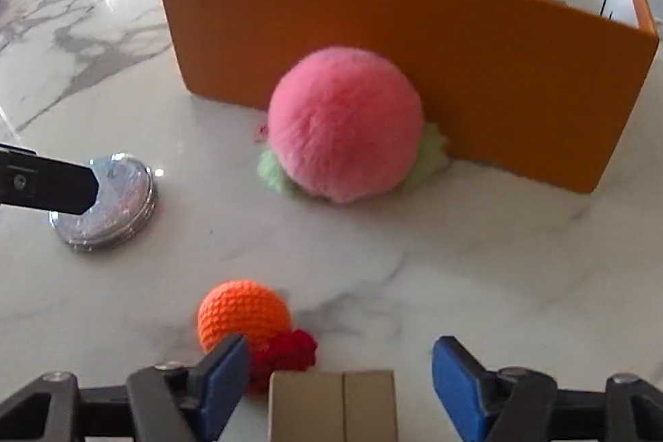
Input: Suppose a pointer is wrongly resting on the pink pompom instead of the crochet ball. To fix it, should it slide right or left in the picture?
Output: Left.
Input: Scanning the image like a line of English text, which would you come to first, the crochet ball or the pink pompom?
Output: The crochet ball.
